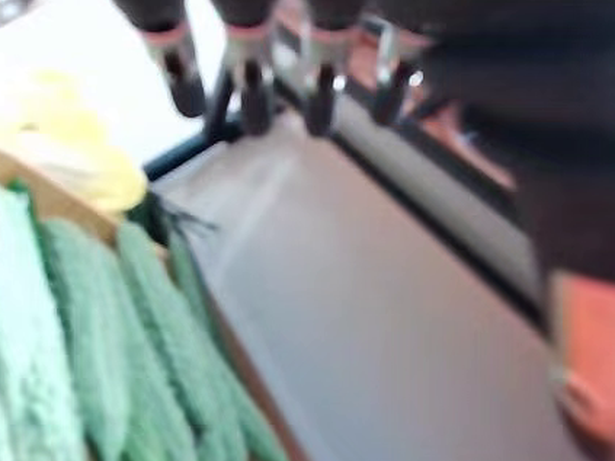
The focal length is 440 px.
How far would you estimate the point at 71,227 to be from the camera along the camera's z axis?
1.477 ft

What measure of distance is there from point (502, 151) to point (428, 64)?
0.02 metres

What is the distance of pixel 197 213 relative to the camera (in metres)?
0.97

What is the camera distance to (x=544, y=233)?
0.250 ft

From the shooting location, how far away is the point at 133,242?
0.56m

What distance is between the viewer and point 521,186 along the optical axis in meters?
0.07

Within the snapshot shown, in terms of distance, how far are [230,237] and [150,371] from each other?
0.52m

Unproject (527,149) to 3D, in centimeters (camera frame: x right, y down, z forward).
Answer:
(3.2, -1.2, 6.5)

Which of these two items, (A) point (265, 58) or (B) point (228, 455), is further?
(B) point (228, 455)

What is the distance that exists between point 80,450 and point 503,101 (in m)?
0.32

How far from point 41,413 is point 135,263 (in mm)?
275

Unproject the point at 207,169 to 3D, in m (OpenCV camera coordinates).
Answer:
(-0.232, -0.142, 1.009)

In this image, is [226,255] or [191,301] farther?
[226,255]

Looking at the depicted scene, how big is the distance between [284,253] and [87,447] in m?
0.55

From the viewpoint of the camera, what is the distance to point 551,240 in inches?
3.00

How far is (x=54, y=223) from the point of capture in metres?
0.44

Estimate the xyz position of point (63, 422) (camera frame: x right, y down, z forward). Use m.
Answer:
(-0.153, 0.120, 0.272)

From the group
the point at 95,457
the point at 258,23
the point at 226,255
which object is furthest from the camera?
the point at 226,255

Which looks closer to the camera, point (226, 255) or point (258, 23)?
point (258, 23)

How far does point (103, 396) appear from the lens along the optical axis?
1.029 feet

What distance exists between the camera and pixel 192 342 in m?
0.47

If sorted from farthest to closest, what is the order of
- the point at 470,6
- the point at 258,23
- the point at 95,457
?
the point at 95,457, the point at 258,23, the point at 470,6

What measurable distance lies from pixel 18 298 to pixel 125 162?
395mm
